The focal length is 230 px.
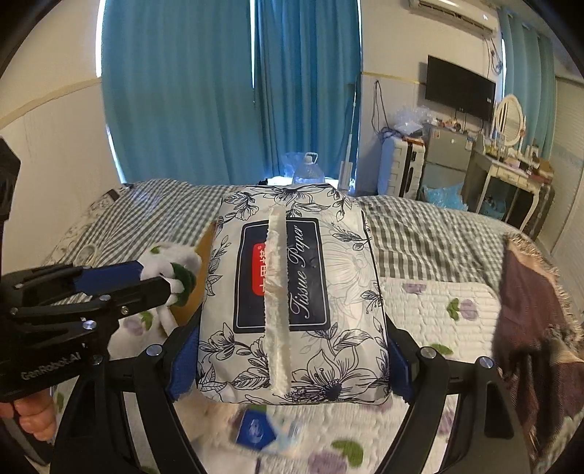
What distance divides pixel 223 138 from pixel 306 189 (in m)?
1.505

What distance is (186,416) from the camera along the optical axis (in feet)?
0.699

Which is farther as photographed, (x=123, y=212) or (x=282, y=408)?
(x=123, y=212)

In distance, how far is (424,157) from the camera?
1.390 m

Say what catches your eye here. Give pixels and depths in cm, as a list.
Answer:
- floral tissue pack (296, 292): 8.4 cm

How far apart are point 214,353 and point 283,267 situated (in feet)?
0.147

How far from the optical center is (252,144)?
181.4cm

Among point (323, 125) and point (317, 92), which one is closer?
point (317, 92)

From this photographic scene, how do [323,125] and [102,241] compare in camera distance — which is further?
[323,125]

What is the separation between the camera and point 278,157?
83.09 inches

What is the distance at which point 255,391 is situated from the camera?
68mm

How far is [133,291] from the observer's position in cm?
10.1

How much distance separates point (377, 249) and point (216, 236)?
0.351 meters

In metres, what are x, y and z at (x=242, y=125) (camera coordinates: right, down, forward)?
(-0.384, -0.944, 1.569)

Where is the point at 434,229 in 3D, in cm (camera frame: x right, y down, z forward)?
(33.4, -3.7, 44.7)

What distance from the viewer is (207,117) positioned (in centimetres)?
114.7

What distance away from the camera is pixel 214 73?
1.059 metres

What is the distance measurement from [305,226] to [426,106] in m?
2.103
